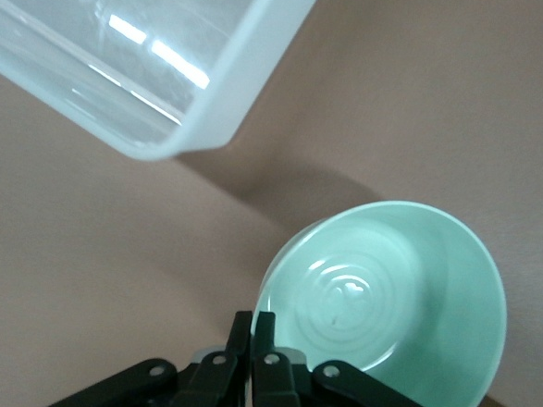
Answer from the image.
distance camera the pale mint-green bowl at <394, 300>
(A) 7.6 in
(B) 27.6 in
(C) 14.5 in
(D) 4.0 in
A
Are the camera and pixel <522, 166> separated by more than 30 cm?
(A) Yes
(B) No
B
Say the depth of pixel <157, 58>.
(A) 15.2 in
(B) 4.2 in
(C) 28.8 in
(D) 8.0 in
D
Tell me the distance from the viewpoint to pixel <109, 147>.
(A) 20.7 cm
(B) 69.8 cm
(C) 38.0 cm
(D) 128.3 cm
A
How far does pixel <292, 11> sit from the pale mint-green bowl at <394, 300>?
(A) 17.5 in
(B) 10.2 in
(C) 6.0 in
C
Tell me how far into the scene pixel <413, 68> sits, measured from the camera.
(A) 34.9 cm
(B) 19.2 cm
B
